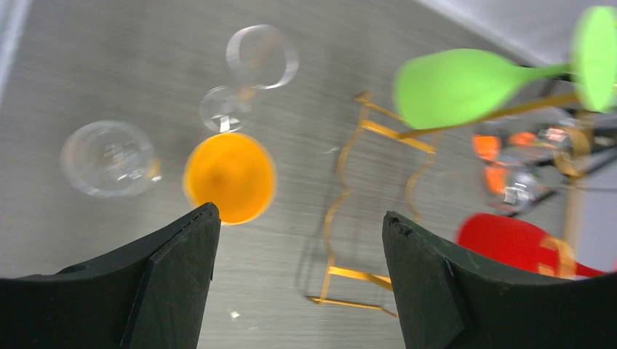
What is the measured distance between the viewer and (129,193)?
1.328 feet

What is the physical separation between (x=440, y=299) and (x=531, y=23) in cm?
79.9

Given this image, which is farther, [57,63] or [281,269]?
[281,269]

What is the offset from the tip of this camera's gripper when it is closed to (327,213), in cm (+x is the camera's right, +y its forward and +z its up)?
(3.4, 36.7, -4.4)

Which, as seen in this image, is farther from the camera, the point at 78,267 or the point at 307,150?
the point at 307,150

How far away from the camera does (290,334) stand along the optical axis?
1.594 ft

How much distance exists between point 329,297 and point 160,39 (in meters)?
0.459

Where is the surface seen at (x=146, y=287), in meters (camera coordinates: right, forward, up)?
(-0.041, 0.079, -0.028)

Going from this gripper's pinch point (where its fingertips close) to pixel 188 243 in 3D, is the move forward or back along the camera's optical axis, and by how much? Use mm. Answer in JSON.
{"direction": "back", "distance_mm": 43}

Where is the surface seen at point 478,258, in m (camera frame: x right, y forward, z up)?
(0.047, 0.086, -0.023)

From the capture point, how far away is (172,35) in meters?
0.431

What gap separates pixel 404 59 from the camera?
590mm

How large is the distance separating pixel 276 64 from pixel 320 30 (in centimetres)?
28.3

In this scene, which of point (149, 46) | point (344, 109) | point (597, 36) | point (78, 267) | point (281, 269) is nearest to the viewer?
point (78, 267)

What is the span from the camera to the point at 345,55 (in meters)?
0.539

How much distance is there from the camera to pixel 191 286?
0.361 ft

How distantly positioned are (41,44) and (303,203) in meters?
0.393

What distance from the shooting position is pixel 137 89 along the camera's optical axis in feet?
1.352

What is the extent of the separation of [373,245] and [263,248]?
0.199 meters

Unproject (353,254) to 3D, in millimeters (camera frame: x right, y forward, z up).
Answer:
(76, 534, -134)

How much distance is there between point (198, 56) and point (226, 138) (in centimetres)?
21.3

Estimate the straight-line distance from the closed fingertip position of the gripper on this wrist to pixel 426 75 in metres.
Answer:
0.243

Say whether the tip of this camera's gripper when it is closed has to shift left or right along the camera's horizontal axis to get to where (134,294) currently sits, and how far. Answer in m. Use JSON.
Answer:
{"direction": "left", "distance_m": 0.038}

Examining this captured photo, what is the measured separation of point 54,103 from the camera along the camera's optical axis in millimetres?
376

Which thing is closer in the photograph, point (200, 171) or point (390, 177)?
point (200, 171)

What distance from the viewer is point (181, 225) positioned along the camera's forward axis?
11.3 cm

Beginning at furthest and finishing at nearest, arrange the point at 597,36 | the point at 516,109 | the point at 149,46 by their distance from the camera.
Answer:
the point at 149,46 > the point at 516,109 > the point at 597,36
